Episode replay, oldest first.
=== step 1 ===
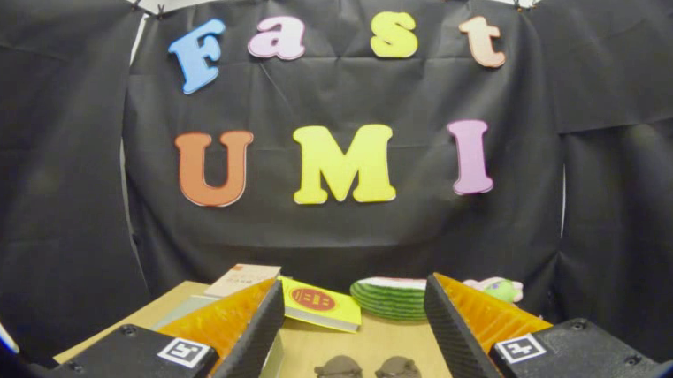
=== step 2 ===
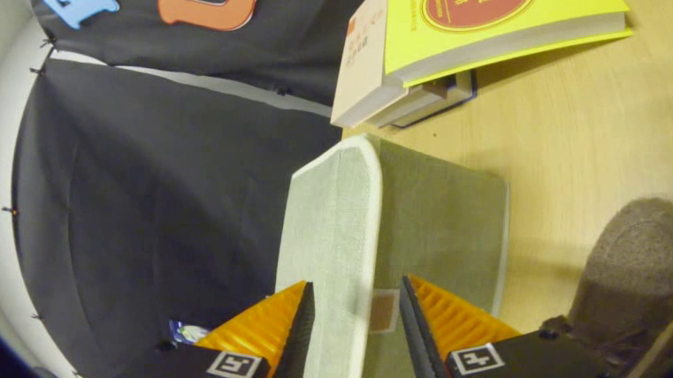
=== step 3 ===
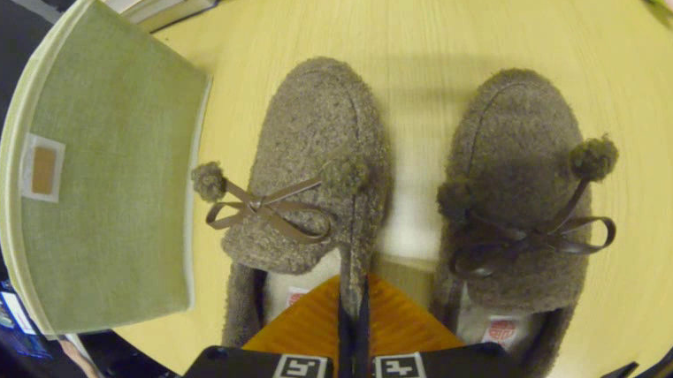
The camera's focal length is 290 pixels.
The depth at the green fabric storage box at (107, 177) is 0.158 m.
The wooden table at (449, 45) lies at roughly 0.194 m from the camera.
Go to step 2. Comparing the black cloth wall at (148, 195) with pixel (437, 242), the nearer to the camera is pixel (437, 242).
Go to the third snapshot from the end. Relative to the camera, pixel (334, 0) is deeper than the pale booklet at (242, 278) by 0.215 m.
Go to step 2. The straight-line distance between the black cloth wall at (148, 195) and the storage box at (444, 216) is 1.083 m.
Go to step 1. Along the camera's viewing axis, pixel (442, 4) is 1.022 m out.
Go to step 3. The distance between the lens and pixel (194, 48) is 0.284 m.
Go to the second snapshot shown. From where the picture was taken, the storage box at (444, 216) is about 0.213 m away.
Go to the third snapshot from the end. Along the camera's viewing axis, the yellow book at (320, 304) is 0.762 m out.
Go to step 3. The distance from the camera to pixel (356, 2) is 0.225 m.
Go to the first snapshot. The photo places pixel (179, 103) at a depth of 1.080 m.
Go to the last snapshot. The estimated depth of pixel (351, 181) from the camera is 0.134 m.
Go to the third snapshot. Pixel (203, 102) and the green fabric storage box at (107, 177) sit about 0.137 m from each other.
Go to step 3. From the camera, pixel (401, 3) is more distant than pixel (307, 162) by 0.067 m.
